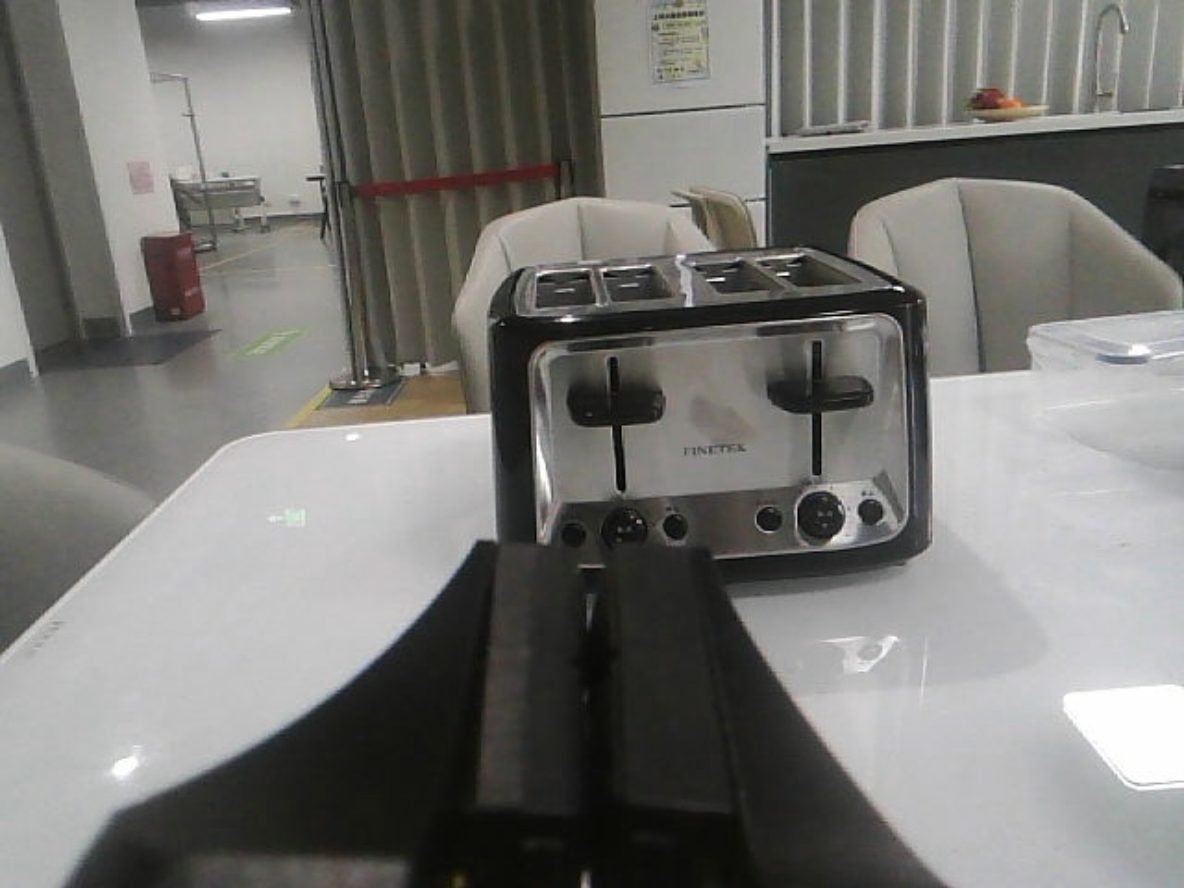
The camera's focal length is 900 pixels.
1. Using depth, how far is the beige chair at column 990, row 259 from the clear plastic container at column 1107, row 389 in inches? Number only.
29.6
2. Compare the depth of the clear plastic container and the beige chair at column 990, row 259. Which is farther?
beige chair
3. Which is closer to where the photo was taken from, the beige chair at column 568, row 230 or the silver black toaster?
silver black toaster
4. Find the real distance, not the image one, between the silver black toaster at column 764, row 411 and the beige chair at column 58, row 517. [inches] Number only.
21.6
